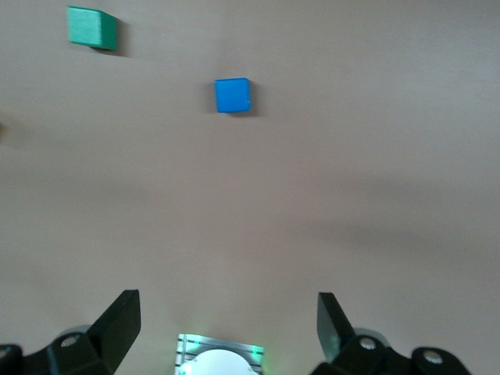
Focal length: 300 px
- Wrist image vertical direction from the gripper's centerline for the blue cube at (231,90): up
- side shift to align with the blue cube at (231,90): 0.7 inches left
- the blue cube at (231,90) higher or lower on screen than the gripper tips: higher
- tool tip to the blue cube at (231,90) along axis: 12.8 inches
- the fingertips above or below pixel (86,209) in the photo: below
